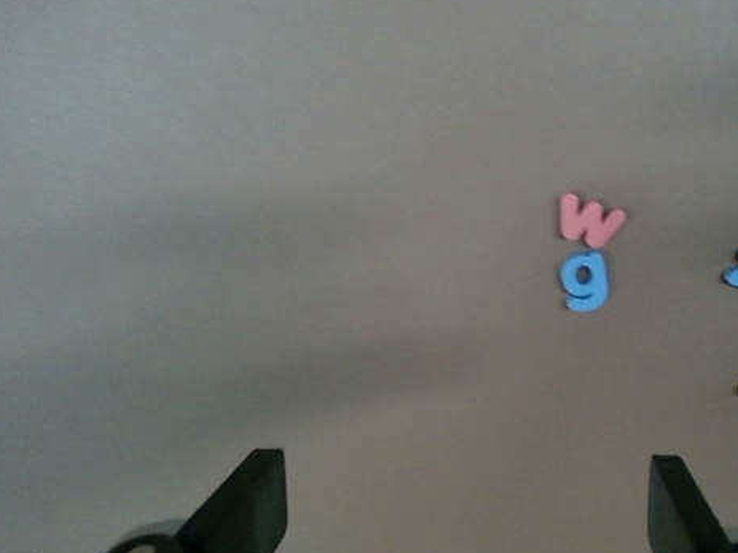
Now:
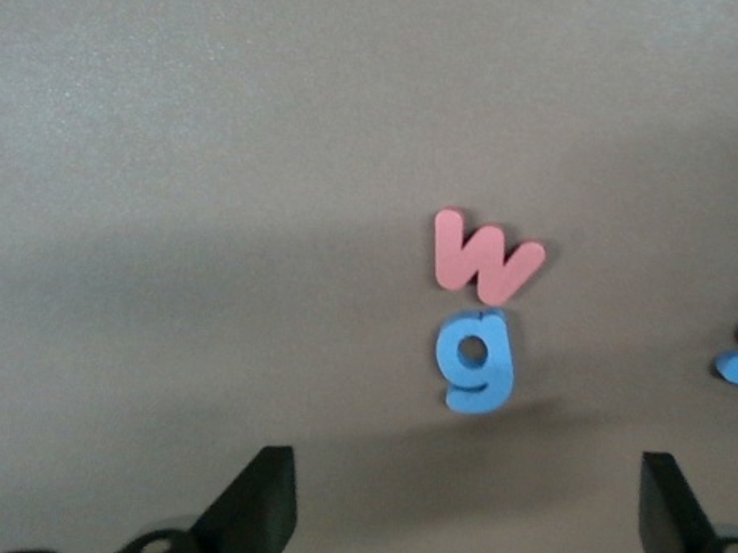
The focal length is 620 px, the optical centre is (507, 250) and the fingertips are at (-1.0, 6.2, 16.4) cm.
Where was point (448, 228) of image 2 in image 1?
[569, 204]
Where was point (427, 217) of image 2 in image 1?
[554, 197]
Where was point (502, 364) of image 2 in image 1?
[601, 281]
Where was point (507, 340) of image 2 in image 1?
[604, 267]
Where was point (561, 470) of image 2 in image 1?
[636, 343]
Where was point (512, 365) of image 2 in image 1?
[607, 282]
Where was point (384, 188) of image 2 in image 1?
[528, 182]
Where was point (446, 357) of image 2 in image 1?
[568, 279]
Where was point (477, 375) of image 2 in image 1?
[586, 288]
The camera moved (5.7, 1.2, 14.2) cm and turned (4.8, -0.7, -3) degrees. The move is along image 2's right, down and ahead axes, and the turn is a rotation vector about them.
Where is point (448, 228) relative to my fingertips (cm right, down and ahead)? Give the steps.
Match in image 1: (569, 204)
Lens distortion: small
Corrected for the turn = (569, 204) rotated by (-4.8, 0.7, 3) degrees = (577, 259)
Shift in x = 577 - 448 = 129 px
Pixels from centre = 577 - 507 = 70 px
Depth = (focal length * move right - pixels from centre * move ahead) / shift = (620 * 5.7 - 70 * 14.2) / 129 = (3534 - 994) / 129 = 2540 / 129 = 19.7 cm
Right of the camera = (x - centre x) * depth / focal length = (448 - 507) * 19.7 / 620 = -1.9 cm
Down from the camera = (y - centre y) * depth / focal length = (228 - 250) * 19.7 / 620 = -0.7 cm
From the fingertips = (right, down, depth) - fingertips = (-1.9, -0.7, 19.7) - (-1.0, 6.2, 16.4) = (-0.9, -6.9, 3.3) cm
Between the fingers? no
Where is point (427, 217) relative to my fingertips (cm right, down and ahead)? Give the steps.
Match in image 1: (554, 197)
Lens distortion: small
Corrected for the turn = (554, 197) rotated by (-4.8, 0.7, 3) degrees = (563, 252)
Shift in x = 563 - 427 = 136 px
Pixels from centre = 563 - 507 = 56 px
Depth = (focal length * move right - pixels from centre * move ahead) / shift = (620 * 5.7 - 56 * 14.2) / 136 = (3534 - 795.2) / 136 = 2738.8 / 136 = 20.1 cm
Right of the camera = (x - centre x) * depth / focal length = (427 - 507) * 20.1 / 620 = -2.6 cm
Down from the camera = (y - centre y) * depth / focal length = (217 - 250) * 20.1 / 620 = -1.1 cm
From the fingertips = (right, down, depth) - fingertips = (-2.6, -1.1, 20.1) - (-1.0, 6.2, 16.4) = (-1.6, -7.3, 3.7) cm
Between the fingers? no
